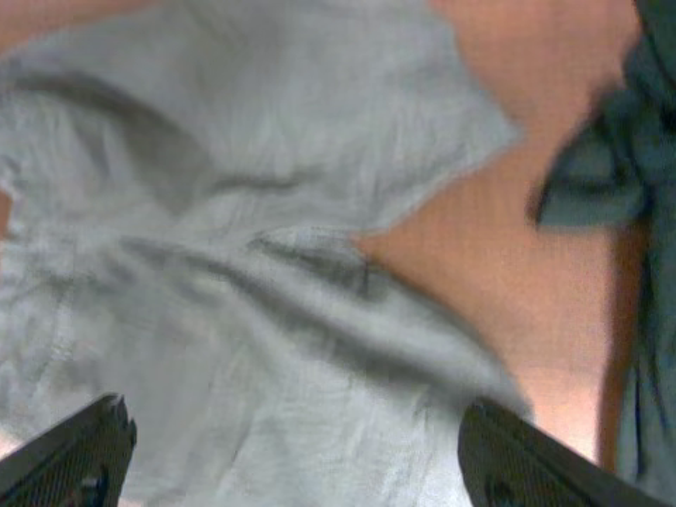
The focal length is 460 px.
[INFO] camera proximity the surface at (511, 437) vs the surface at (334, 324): surface at (511, 437)
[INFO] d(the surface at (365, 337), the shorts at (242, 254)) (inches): 5.2
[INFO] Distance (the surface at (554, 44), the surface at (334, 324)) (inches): 11.4
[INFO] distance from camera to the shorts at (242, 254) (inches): 16.3
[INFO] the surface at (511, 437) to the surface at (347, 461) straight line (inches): 13.0
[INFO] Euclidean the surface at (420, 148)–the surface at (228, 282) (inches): 8.1
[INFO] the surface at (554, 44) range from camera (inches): 15.1
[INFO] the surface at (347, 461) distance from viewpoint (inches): 14.8
